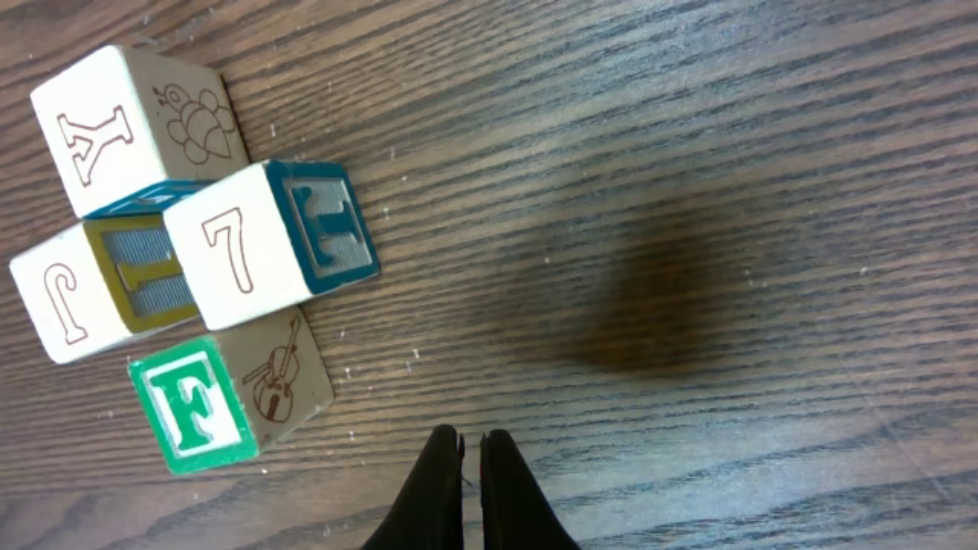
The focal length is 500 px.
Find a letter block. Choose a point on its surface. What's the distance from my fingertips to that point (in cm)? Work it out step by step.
Where the fingertips would meet: at (483, 455), depth ≈ 9.5 cm
Letter block: at (236, 384), depth ≈ 11.1 cm
Forward = object depth − fingertip depth = 11.1 − 9.5 = 1.6 cm
Right of the fingertips ≈ -5.6 cm
Down from the fingertips ≈ -1.0 cm
Total distance = √(forward² + right² + down²) = √(1.6² + (-5.6)² + (-1.0)²) = 5.9 cm
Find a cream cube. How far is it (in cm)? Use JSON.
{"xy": [133, 109], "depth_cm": 10.6}
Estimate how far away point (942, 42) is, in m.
0.088
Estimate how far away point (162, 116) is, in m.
0.111
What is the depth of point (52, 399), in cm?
17.8
